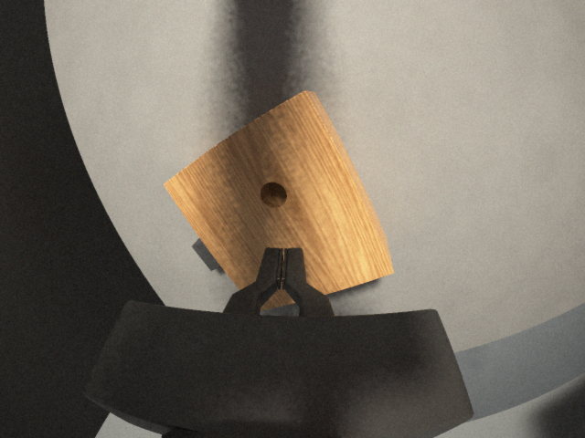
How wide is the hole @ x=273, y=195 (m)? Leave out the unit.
0.018

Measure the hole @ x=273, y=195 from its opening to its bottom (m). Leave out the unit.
0.022

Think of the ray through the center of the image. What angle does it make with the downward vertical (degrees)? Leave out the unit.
30

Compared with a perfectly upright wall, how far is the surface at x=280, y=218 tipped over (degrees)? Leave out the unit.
90

